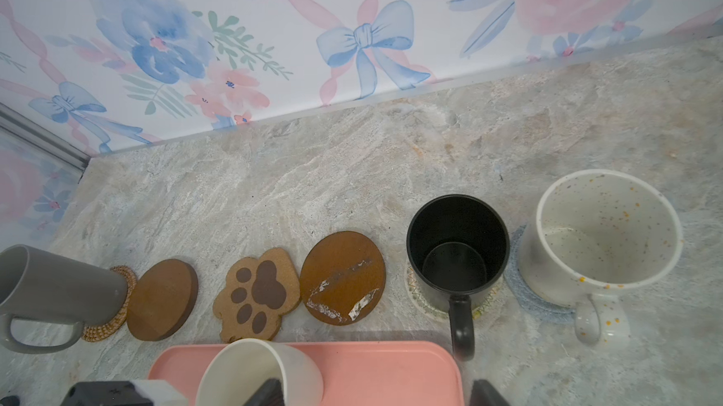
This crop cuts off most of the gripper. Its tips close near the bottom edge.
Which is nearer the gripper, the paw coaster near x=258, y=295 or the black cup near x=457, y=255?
That's the black cup.

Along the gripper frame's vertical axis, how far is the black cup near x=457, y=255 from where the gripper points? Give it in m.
For the arm to point straight at the black cup near x=457, y=255, its up/down shift in the tool frame is 0.073 m down.

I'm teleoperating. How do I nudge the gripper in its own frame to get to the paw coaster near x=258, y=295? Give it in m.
The hand-frame displacement from the fingertips to the paw coaster near x=258, y=295 is 0.166 m to the left, 0.146 m down and 0.239 m forward.

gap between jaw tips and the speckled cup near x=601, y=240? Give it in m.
It measures 0.289 m.

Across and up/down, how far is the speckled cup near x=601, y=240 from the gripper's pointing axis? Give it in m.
Move 0.219 m to the right and 0.039 m down.

